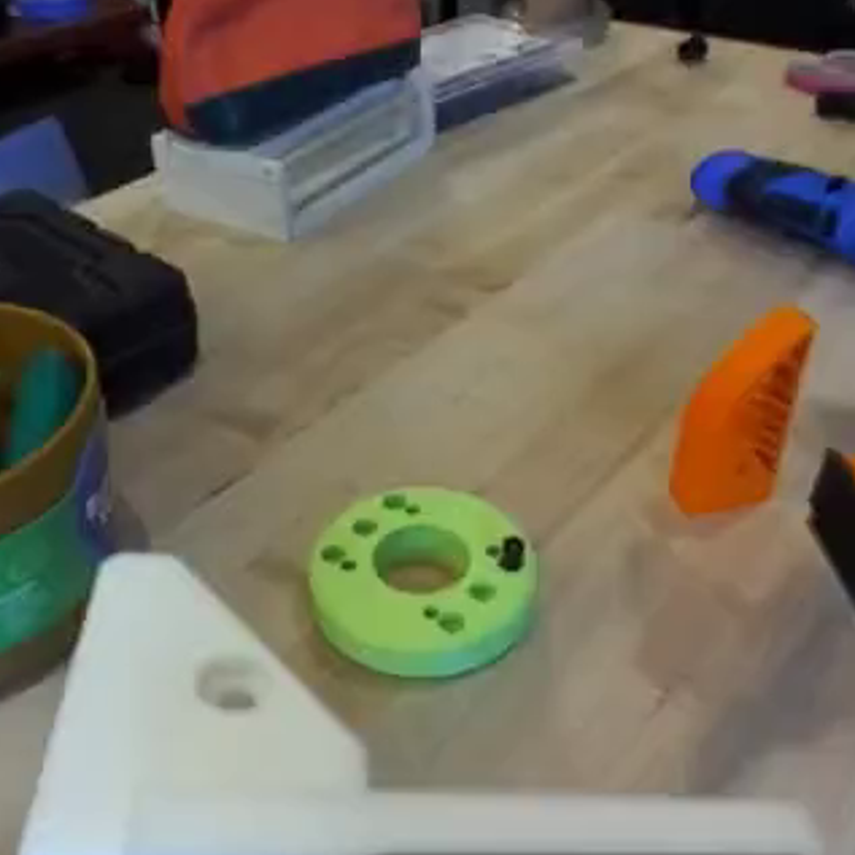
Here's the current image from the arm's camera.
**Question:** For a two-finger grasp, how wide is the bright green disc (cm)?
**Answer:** 8.5 centimeters

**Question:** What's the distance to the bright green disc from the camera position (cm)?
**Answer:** 35.6 centimeters

